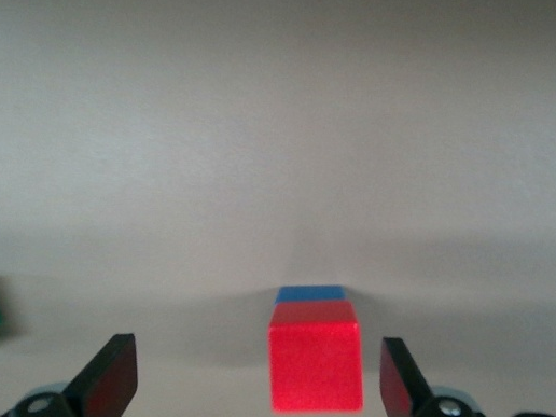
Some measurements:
Prompt: which of the spot at (28, 301) and the thin blue strip at (310, 294) does the camera see from farther away
Response: spot at (28, 301)

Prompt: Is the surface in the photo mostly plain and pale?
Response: Yes, the surface is mostly plain and pale.

Prompt: depth of the spot at (390, 235)
Answer in cm.
Response: 32.0

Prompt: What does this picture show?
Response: A red block with a blue piece just behind it sits on a plain pale surface between two dark gripper fingers.

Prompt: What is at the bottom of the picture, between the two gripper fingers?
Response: A red block

Prompt: From the camera, how far is the spot at (41, 361)? Answer in cm.
Response: 35.2

Prompt: depth from camera for the spot at (223, 296)
Answer in cm.
Response: 33.5

